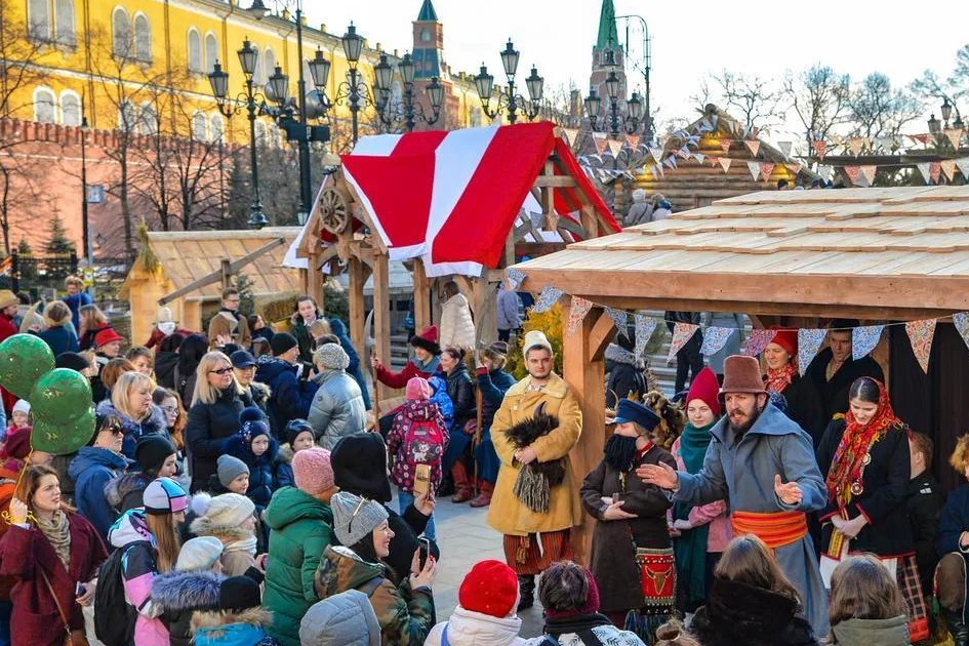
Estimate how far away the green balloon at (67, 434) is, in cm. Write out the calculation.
Endpoints: (31, 441), (95, 426)
Actual span: about 37.7 cm
Apparent span = sqrt((95 - 31)^2 + (441 - 426)^2) = 66 px
Focal length: about 1200 px
Depth = focal length * actual span / apparent span = 1200 * 37.7 / 66 = 685.5 cm
